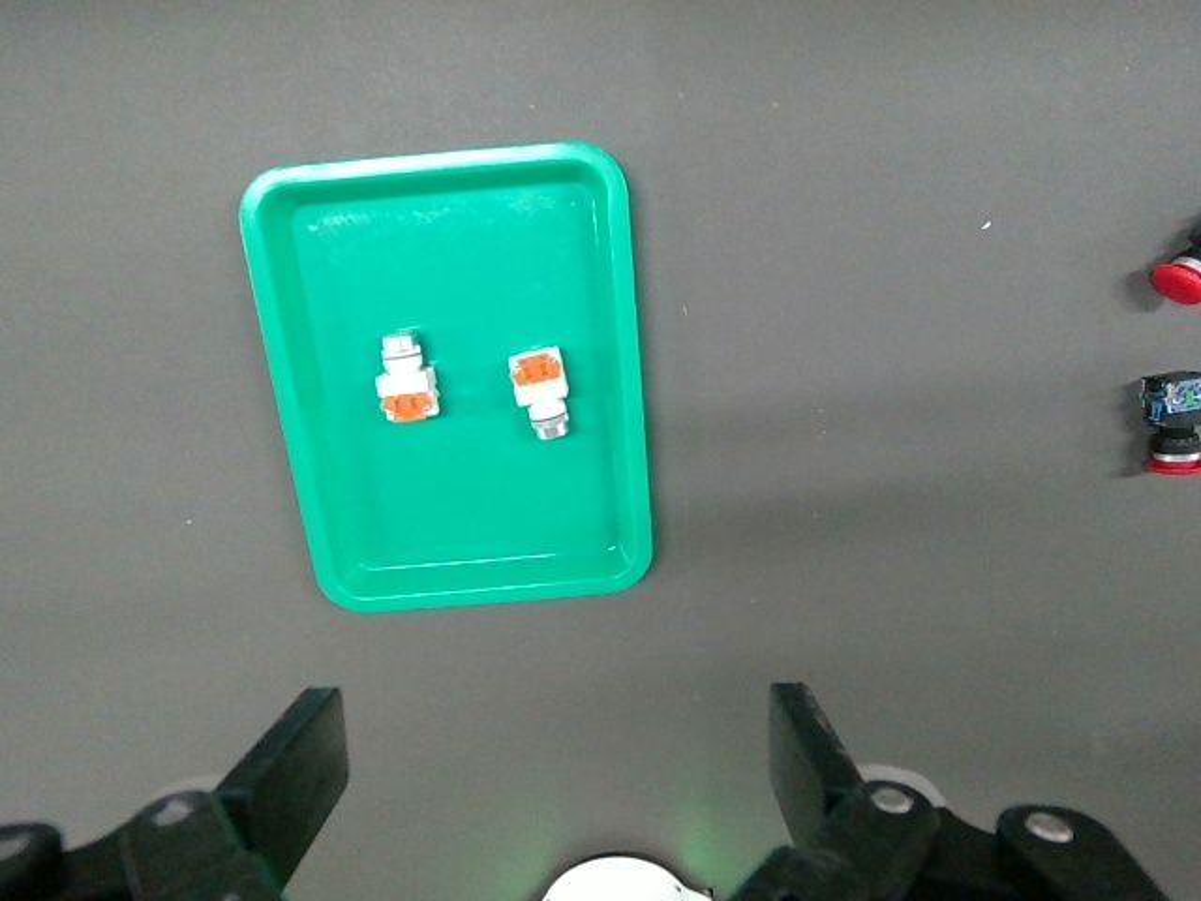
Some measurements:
I'm curious how wide the green tray at x=490, y=252 is. Answer in inches. Leave out the unit.
10.3
If I'm looking through this camera, how far away is the green tray at x=490, y=252? Answer in inches. Leave out the unit.
20.6
